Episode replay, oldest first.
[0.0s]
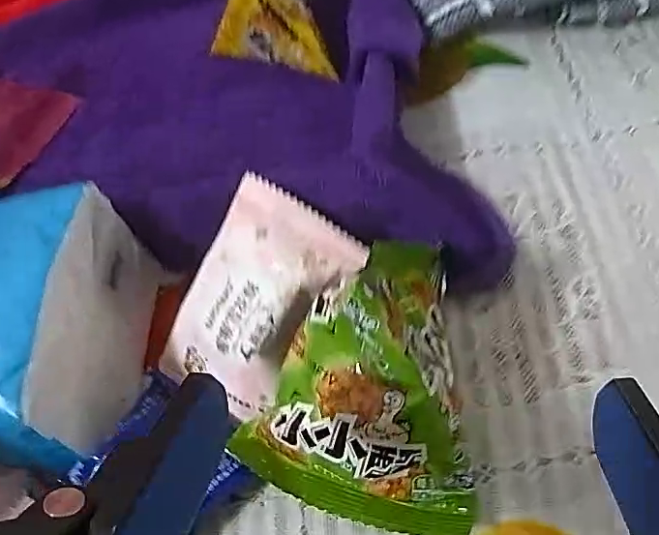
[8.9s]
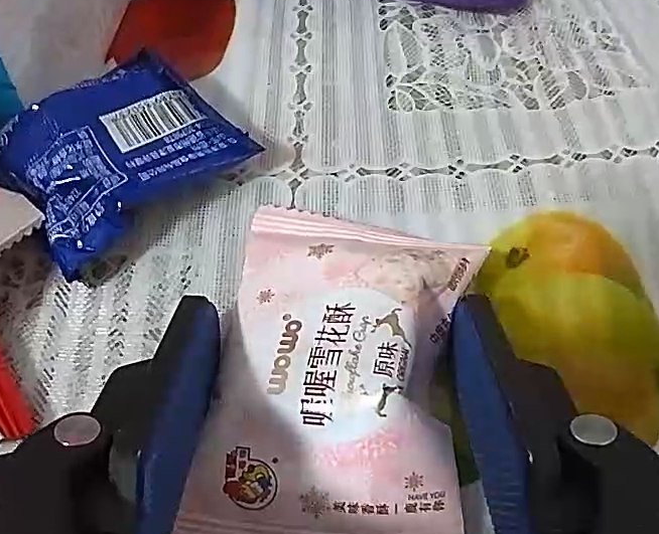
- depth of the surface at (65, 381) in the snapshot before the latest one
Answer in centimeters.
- Approximately 17.2 cm
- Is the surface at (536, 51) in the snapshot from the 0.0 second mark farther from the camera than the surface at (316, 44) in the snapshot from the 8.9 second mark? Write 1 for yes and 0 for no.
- 1
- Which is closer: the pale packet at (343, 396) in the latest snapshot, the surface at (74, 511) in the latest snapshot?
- The surface at (74, 511) in the latest snapshot
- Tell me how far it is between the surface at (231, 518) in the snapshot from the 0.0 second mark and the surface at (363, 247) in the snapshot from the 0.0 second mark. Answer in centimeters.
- Approximately 9.6 cm
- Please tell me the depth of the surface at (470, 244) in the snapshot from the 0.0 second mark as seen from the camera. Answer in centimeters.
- Approximately 18.9 cm
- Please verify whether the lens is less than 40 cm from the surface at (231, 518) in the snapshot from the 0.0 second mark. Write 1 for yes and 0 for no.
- 1
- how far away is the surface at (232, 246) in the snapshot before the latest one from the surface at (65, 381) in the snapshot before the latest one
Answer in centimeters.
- Approximately 7.0 cm
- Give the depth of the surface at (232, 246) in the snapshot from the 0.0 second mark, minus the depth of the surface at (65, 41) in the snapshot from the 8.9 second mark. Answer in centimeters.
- 3.8 cm
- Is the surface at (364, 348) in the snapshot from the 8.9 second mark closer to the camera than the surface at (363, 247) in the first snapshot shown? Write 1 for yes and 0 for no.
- 1
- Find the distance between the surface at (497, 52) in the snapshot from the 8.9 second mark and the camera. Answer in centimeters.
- Approximately 16.8 cm
